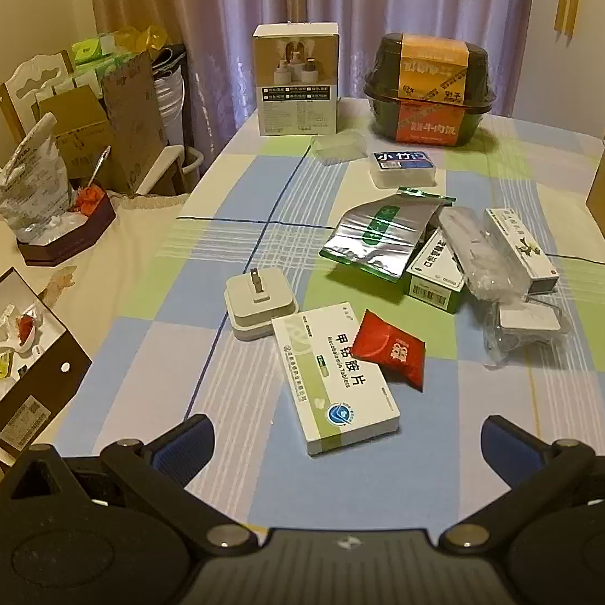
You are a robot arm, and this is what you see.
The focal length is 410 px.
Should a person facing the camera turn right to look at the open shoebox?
yes

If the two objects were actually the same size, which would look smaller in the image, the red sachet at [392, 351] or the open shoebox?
the open shoebox

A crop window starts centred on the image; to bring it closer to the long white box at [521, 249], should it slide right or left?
right

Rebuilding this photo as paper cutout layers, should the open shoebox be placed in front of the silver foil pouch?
no

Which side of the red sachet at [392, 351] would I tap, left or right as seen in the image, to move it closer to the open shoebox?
right

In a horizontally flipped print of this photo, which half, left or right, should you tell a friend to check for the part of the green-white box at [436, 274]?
left

